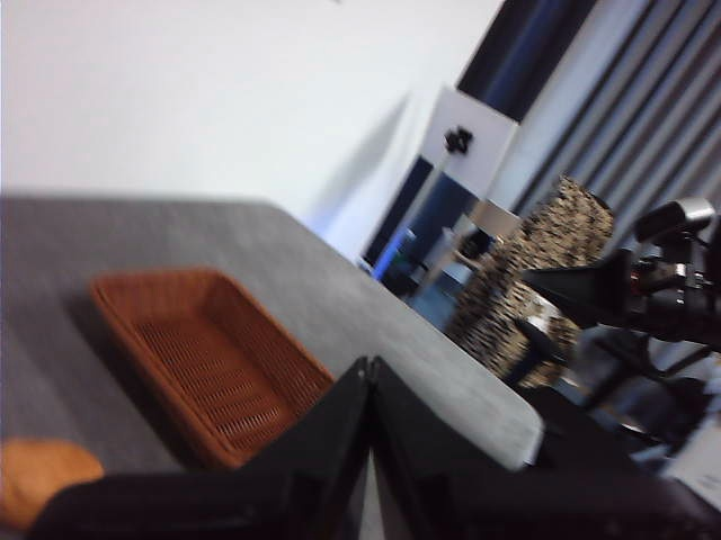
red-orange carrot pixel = Not in view.
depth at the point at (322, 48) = 40.7 inches.
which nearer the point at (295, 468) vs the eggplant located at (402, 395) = Not in the image.
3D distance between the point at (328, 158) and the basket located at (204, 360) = 30.0 inches.
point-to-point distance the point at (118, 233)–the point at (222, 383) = 12.8 inches.
